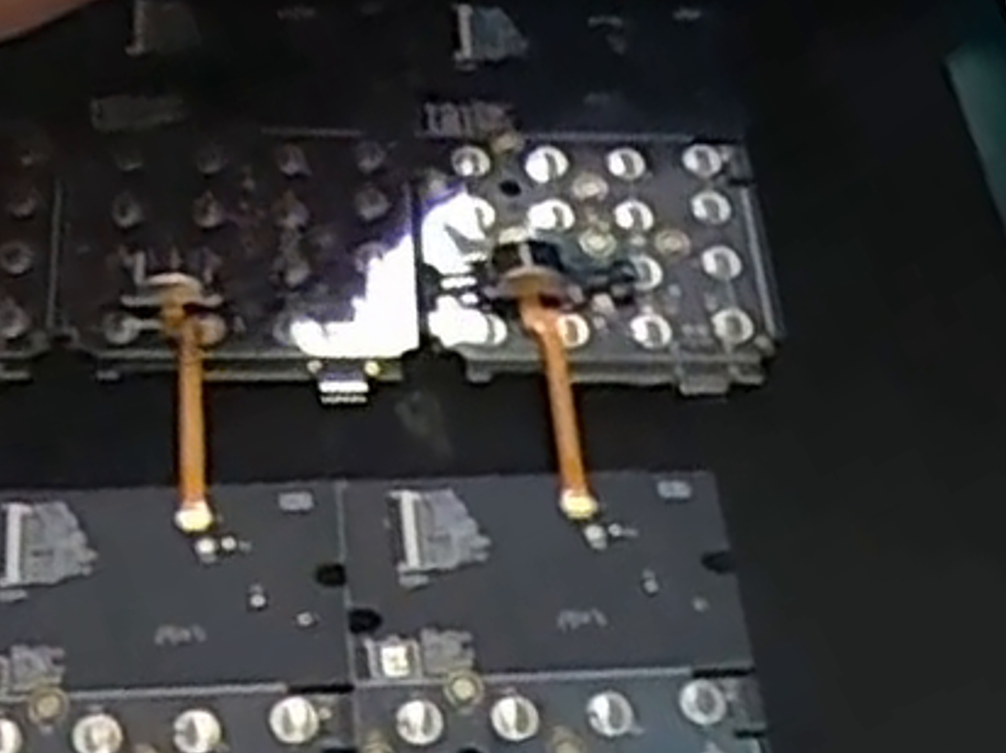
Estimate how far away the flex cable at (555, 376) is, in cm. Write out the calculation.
Edges: (530, 267), (576, 523)
True span ≈ 3.9 cm
Span in the image = √((576 − 530)² + (523 − 267)²) = 260 px
Focal length ≈ 1750 px
Depth = focal length × true span / span in the image = 1750 × 3.9 / 260 = 26.2 cm
